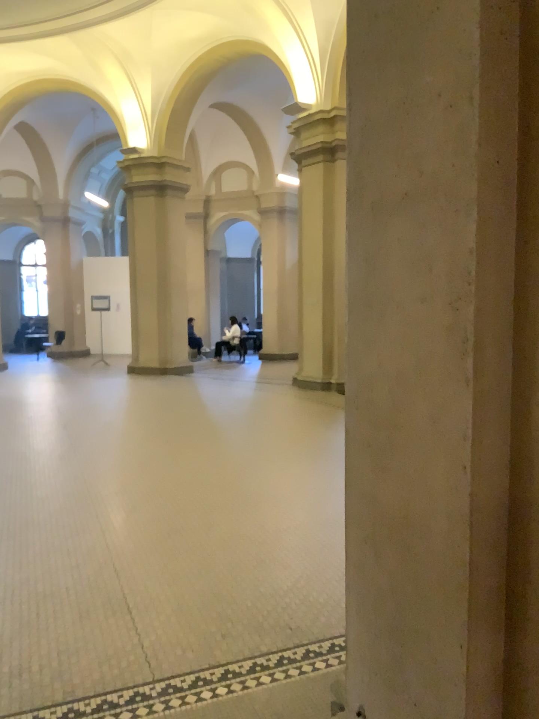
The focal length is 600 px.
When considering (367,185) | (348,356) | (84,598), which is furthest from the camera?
(84,598)

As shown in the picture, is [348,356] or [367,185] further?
[348,356]

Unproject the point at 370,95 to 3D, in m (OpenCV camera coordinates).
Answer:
(0.27, -0.66, 1.57)

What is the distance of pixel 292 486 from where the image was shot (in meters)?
4.97

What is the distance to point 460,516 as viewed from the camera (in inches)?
50.8

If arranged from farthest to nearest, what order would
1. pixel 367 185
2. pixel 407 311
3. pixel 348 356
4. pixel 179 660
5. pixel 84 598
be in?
pixel 84 598 → pixel 179 660 → pixel 348 356 → pixel 367 185 → pixel 407 311

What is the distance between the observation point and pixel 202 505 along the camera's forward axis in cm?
451

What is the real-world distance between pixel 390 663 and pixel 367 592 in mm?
178

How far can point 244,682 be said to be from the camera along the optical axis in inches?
95.5

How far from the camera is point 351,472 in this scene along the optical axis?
1706 millimetres

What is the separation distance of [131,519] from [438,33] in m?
3.72

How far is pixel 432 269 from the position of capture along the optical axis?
134 centimetres

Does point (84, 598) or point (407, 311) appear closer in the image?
point (407, 311)

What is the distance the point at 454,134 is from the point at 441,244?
0.74 feet

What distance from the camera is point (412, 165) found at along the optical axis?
140 cm

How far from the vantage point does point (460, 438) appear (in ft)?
4.22

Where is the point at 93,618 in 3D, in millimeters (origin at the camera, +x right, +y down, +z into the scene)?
(-849, 1286, 2912)

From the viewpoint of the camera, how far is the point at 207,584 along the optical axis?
3.25 meters

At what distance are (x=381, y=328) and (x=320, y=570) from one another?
2292 mm

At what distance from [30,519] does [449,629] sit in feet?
11.8

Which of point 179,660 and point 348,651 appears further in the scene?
point 179,660

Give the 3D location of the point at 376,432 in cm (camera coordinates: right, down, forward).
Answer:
(28, 21, 158)

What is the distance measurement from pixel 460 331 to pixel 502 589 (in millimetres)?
564
